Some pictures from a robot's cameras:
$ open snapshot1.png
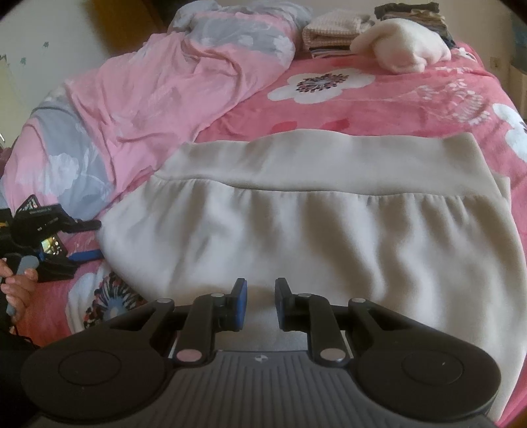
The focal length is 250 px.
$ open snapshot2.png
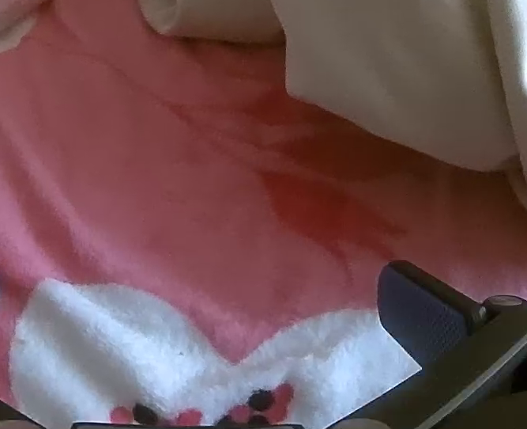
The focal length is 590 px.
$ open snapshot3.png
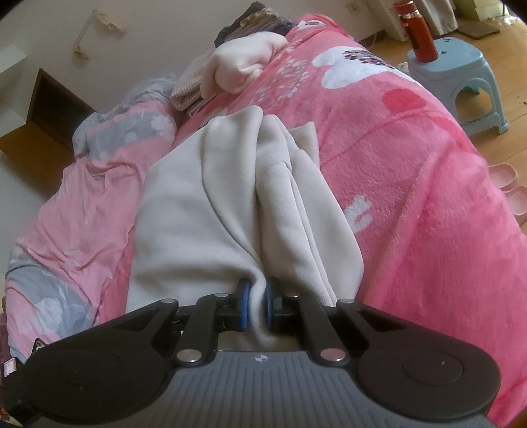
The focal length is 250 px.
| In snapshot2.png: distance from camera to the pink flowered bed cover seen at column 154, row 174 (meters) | 0.291 |
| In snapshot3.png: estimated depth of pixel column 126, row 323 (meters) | 0.067 |
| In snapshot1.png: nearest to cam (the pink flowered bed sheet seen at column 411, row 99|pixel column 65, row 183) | pink flowered bed sheet seen at column 411, row 99 |
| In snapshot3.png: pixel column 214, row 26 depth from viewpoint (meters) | 1.248 |
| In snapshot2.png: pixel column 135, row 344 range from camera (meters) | 0.240 |
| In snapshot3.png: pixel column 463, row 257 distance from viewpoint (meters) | 0.095 |
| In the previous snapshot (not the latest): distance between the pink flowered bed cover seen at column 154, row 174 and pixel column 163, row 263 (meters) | 0.051 |
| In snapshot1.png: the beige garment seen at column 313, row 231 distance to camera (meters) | 0.181 |
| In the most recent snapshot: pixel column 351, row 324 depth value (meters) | 0.072 |
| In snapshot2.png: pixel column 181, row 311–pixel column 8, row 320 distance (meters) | 0.075 |
